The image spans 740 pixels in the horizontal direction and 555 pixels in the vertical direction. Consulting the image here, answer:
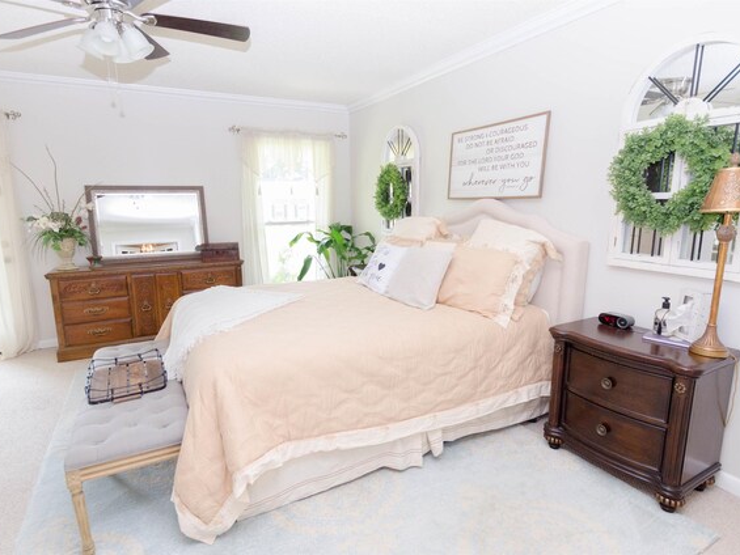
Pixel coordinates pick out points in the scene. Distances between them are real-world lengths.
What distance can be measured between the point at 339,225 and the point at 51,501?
3613mm

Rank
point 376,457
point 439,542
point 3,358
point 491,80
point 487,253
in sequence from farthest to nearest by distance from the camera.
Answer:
point 3,358 → point 491,80 → point 487,253 → point 376,457 → point 439,542

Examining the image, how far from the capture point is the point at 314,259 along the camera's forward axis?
517 centimetres

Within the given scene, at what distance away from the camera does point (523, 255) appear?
2.59 metres

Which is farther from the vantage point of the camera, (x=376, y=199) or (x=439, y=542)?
(x=376, y=199)

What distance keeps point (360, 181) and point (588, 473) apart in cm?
371

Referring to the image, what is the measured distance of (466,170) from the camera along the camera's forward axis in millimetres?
3363

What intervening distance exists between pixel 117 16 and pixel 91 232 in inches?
109

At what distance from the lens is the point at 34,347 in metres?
3.95

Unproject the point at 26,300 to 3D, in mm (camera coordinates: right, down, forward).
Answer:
(-3167, 212, 3798)

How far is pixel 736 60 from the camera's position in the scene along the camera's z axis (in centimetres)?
197

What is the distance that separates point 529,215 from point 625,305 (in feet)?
2.68

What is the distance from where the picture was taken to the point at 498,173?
3.11 meters

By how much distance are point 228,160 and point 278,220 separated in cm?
84

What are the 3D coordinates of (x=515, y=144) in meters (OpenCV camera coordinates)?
(1.00, -0.92, 2.95)

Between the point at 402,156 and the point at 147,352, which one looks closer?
the point at 147,352

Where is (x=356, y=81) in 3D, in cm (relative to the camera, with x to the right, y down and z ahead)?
(-13, -184, 397)

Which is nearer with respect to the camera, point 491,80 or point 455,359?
point 455,359

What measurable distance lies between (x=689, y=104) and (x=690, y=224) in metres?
0.60

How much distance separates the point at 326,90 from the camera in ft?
14.1

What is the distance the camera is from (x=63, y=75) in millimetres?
3658

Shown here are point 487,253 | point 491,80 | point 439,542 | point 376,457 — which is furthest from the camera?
point 491,80

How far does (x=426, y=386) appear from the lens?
2.19 metres
